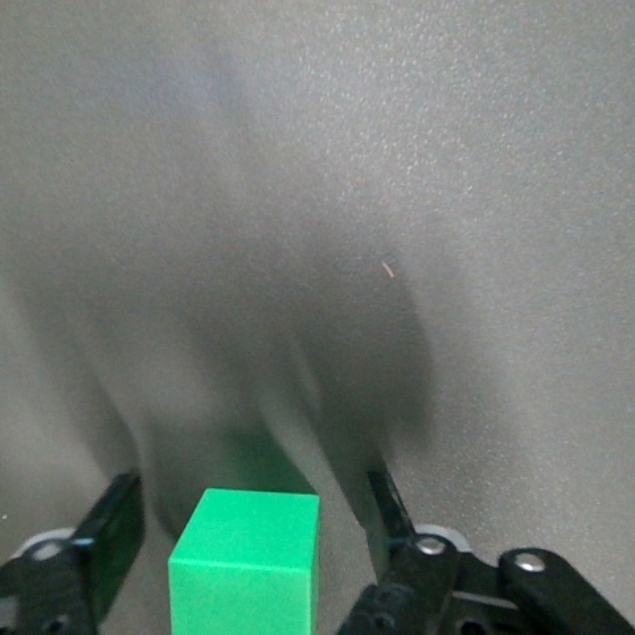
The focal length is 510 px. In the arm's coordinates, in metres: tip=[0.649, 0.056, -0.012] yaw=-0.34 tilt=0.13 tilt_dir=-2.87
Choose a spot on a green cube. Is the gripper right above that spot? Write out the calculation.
Green cube: at (245, 562)
Spot straight below the gripper: (253, 517)
Error right in the image ≈ 0.005 m
Error up in the image ≈ 0.012 m, ignoring height (the point only appears below the landing spot because of the viewpoint)
Image right, in the arm's axes = (cos(yaw), sin(yaw)) = (cos(-0.34), sin(-0.34)) = (0.943, -0.333)
Image up, in the arm's axes = (-sin(yaw), cos(yaw)) = (0.333, 0.943)
Move = error right * image right + error up * image up = 0.005 * (0.943, -0.333) + 0.012 * (0.333, 0.943) = (0.009, 0.010) m
Target = tip + move = (0.649, 0.056) + (0.009, 0.010) = (0.658, 0.066) m
Distance to move = sqrt(0.009^2 + 0.010^2) = 0.013 m
Lined up (within 0.02 m)? 0.013 < 0.02, so yes
